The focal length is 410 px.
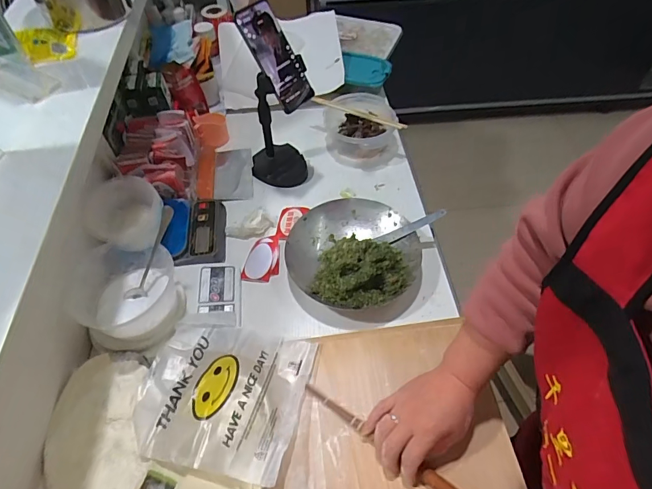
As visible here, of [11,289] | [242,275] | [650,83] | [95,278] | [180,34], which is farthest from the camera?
[650,83]

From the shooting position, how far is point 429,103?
2.038 metres

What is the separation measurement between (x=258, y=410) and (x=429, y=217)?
402 millimetres

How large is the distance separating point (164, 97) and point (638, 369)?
904 mm

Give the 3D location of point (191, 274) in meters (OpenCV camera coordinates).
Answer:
(-0.225, 0.050, 0.688)

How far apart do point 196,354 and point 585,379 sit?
0.481 meters

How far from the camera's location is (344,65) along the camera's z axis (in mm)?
1002

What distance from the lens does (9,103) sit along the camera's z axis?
543 mm

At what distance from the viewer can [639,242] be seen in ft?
0.757

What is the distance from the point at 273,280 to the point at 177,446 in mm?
296

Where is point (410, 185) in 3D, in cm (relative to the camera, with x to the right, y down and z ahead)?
(17.2, -11.9, 82.7)

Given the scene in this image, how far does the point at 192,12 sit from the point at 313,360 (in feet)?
3.324

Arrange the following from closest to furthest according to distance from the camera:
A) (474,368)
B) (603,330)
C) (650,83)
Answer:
(603,330) < (474,368) < (650,83)

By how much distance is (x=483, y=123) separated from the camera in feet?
6.820

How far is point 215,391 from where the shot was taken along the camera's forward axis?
54.1 cm

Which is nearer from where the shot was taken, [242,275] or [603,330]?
[603,330]

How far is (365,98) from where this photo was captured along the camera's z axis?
91.7 cm

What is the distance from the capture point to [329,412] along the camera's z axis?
0.546 m

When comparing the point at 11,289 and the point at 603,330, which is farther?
the point at 11,289

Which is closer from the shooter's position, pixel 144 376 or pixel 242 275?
pixel 144 376

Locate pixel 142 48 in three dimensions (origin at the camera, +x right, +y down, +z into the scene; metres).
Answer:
(-0.420, -0.449, 0.948)

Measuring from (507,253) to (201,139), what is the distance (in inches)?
26.82

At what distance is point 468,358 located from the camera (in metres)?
0.479
